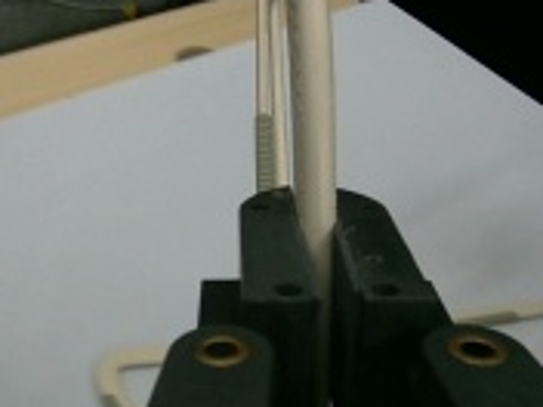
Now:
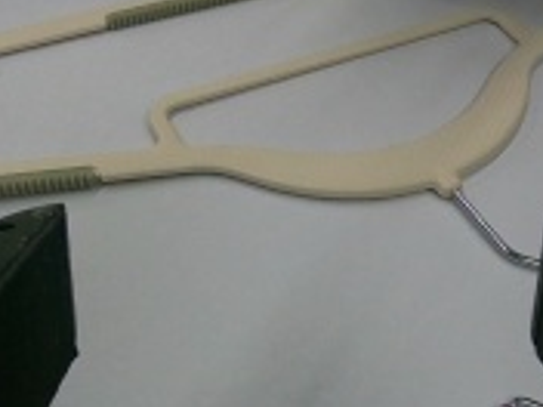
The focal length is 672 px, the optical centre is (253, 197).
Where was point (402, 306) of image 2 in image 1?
out of view
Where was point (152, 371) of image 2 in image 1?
out of view
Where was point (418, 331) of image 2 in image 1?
out of view
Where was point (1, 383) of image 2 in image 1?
on the gripper
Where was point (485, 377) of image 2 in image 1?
out of view
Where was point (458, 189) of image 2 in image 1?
out of view
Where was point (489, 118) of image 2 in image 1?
out of view
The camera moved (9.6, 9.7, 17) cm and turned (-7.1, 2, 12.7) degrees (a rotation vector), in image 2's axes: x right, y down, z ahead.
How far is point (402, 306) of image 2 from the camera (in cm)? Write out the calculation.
In image 1: out of view, so can't triangulate
Depth by eye ≈ 19.3 cm
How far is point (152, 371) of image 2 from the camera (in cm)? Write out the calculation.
In image 1: out of view, so can't triangulate
Depth by eye ≈ 17.5 cm
